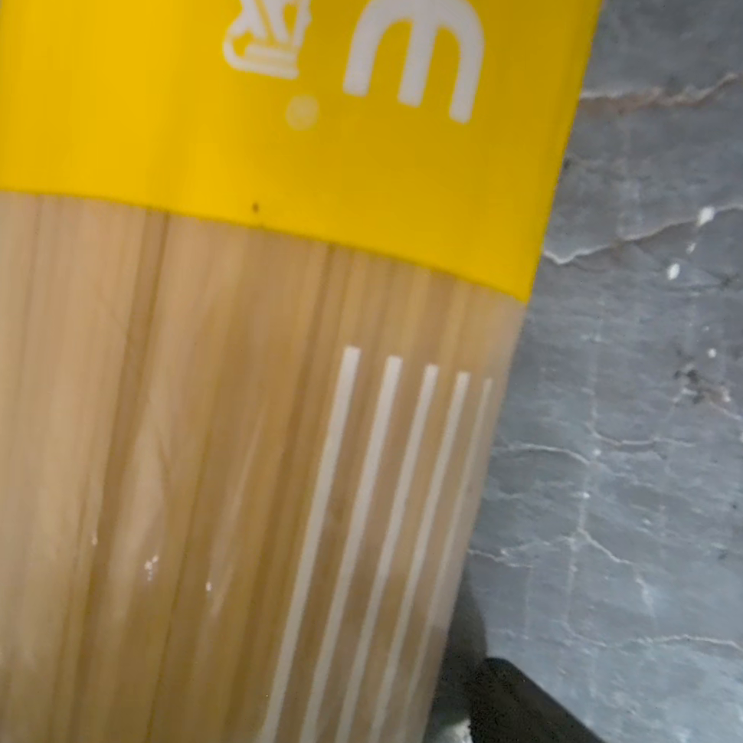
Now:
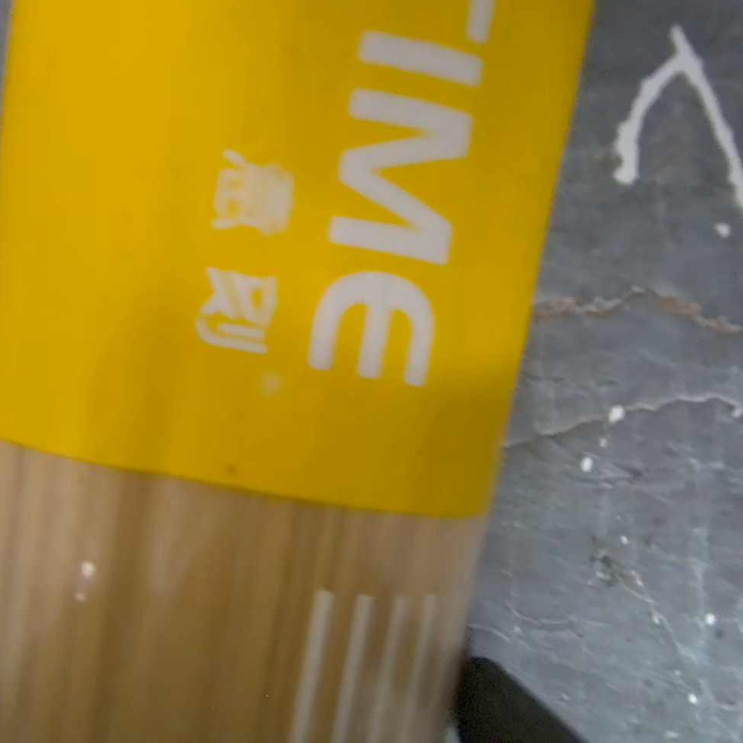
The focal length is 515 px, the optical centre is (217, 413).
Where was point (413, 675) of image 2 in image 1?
moved
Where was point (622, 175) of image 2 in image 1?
out of view
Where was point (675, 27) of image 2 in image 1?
out of view
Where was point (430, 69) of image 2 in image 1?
out of view
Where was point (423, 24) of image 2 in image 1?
out of view
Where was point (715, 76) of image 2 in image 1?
out of view
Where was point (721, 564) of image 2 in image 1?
out of view
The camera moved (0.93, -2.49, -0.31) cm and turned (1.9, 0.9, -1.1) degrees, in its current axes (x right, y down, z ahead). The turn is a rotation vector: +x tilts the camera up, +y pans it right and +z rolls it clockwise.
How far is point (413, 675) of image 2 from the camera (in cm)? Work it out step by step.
Match in image 1: it moved, so can't triangulate
Depth: about 7.4 cm
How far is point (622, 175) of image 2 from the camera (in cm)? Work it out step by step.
Match in image 1: out of view, so can't triangulate
Depth: about 8.2 cm
